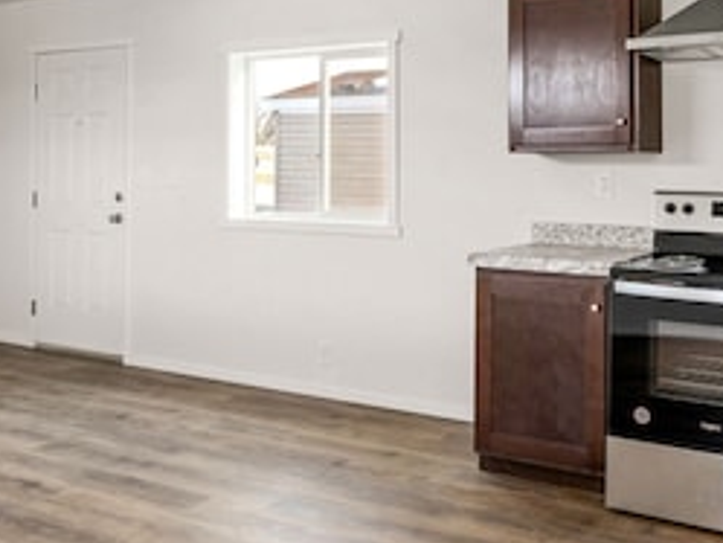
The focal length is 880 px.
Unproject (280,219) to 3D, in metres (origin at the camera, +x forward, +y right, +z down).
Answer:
(5.26, -0.45, -0.32)

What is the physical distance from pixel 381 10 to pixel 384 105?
517 mm

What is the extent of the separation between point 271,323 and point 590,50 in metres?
2.59

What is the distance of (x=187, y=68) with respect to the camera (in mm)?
5590

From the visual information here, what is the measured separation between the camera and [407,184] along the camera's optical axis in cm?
467

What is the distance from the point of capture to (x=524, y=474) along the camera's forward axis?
12.3 feet

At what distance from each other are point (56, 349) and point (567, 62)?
4332 millimetres

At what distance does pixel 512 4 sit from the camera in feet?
12.5

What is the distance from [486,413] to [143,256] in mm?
2972

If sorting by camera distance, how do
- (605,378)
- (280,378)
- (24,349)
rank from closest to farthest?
1. (605,378)
2. (280,378)
3. (24,349)

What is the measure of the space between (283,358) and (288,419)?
0.65 meters

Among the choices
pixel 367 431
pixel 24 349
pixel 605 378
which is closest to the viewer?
pixel 605 378

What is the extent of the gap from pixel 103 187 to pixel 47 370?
120cm

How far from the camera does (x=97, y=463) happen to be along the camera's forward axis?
4155mm

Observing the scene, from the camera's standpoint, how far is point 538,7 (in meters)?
3.72

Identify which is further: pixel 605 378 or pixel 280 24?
pixel 280 24

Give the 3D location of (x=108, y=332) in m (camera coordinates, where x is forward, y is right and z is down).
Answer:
(6.23, -1.62, 0.37)

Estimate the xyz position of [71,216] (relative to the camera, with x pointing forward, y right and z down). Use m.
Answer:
(6.34, -1.93, -0.41)

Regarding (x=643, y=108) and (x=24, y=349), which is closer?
(x=643, y=108)

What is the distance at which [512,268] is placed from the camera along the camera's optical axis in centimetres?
365

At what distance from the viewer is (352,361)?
16.4 ft

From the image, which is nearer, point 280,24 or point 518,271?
point 518,271

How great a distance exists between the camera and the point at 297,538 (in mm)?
3262
